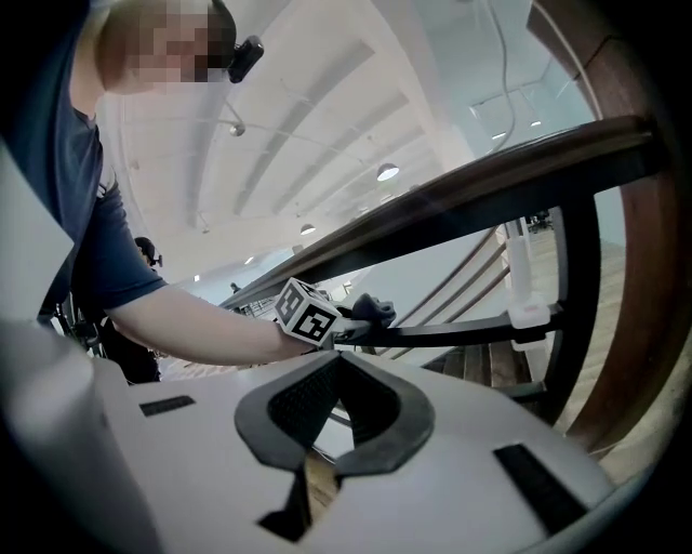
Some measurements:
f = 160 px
[INFO] measured depth of point (292,221): 5.40 m
[INFO] point (304,237) range from camera: 5.60 m
[INFO] camera depth of point (225,330): 0.19 m
[INFO] point (291,135) range from camera: 2.49 m
